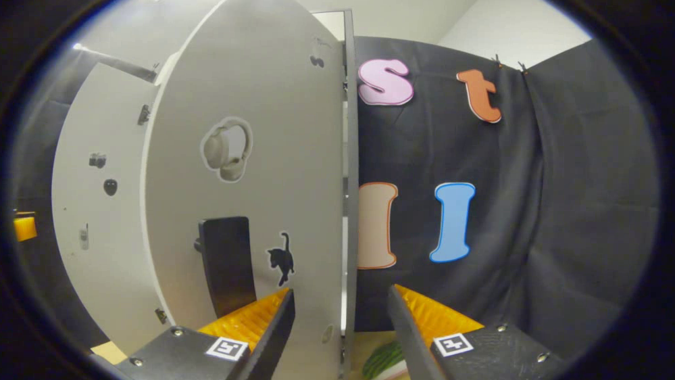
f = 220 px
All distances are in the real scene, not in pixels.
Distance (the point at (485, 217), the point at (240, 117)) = 79.6 cm
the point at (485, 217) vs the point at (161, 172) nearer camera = The point at (161, 172)
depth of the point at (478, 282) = 64.3 cm
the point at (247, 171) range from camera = 15.3 cm
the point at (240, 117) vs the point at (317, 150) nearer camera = The point at (240, 117)
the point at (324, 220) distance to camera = 26.9 cm
